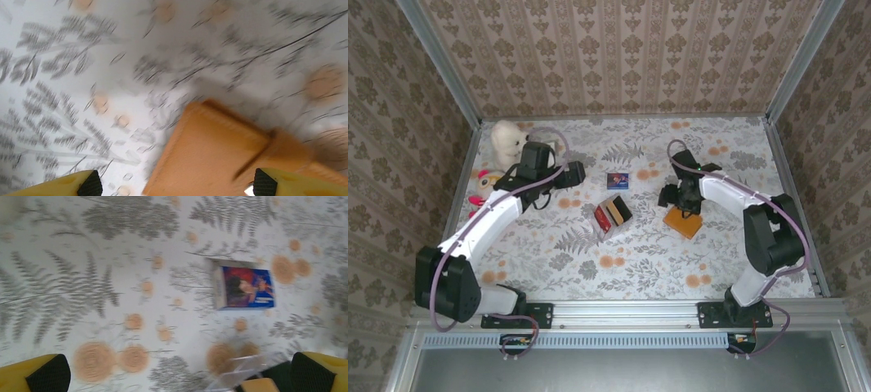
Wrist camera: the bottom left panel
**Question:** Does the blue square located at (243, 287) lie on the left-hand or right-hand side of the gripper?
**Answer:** right

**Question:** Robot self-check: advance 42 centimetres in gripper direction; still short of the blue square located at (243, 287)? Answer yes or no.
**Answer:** no

